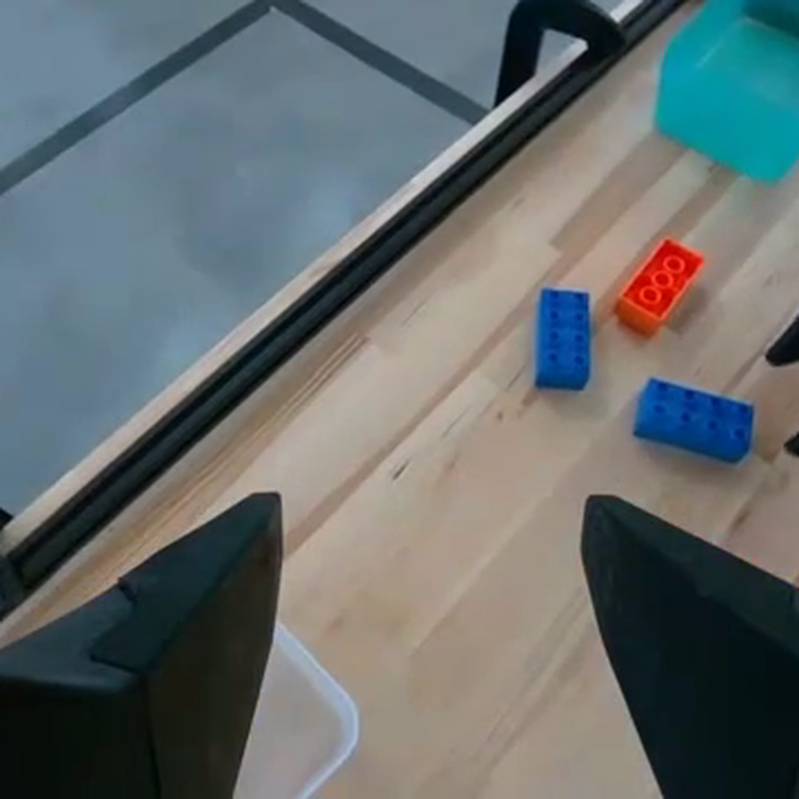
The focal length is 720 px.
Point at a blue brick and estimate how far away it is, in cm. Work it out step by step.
Pixel: (693, 420)
Opposite edges: (640, 406), (751, 436)
Size in pixels = √((751 − 640)² + (436 − 406)²) = 115 px
Actual size ≈ 6.5 cm
Distance = focal length × actual size ÷ size in pixels = 720 × 6.5 ÷ 115 = 40.7 cm
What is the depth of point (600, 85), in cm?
58.3
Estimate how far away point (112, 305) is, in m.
1.613
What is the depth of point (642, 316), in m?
0.461
